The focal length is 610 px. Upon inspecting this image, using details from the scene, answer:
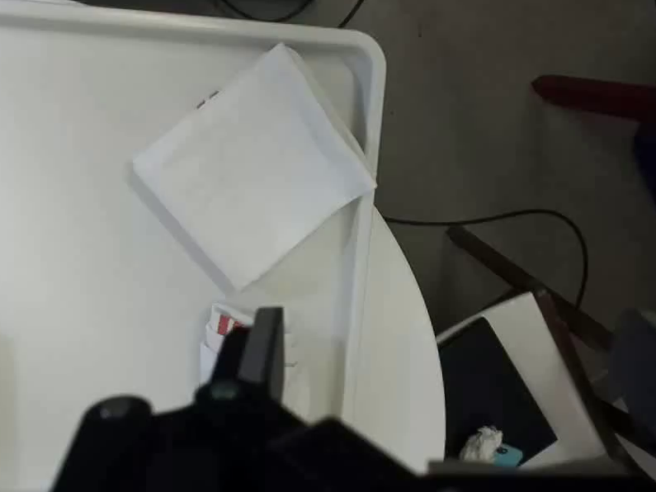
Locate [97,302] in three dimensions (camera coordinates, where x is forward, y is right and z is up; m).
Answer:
(0.541, -0.206, -0.051)

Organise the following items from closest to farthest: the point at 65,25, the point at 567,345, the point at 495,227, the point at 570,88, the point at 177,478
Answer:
the point at 177,478 → the point at 65,25 → the point at 567,345 → the point at 570,88 → the point at 495,227

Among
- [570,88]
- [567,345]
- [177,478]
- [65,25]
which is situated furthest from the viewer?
[570,88]

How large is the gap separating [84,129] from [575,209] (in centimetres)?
131.8

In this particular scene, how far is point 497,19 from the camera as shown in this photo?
1381mm

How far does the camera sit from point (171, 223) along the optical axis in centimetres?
54.1

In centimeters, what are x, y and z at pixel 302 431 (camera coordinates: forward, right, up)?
(9.5, -0.4, -2.9)

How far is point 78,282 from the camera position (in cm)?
53.5

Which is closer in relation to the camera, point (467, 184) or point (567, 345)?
point (567, 345)

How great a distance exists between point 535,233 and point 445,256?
0.240m

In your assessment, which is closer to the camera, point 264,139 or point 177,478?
point 177,478

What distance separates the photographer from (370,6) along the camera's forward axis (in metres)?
1.324

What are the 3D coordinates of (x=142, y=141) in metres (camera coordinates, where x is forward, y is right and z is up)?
(0.523, -0.159, 0.089)

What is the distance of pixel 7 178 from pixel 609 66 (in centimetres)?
138.9

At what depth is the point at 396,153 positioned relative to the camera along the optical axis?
1.412 meters

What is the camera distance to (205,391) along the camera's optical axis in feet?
0.373

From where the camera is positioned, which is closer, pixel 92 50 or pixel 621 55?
pixel 92 50

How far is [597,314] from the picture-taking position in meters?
1.623

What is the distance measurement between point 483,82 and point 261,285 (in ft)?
3.383

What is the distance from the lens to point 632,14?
144.1cm

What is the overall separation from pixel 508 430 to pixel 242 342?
1.030m

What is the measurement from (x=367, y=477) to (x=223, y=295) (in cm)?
48.9

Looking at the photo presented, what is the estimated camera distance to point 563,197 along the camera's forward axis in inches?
59.81
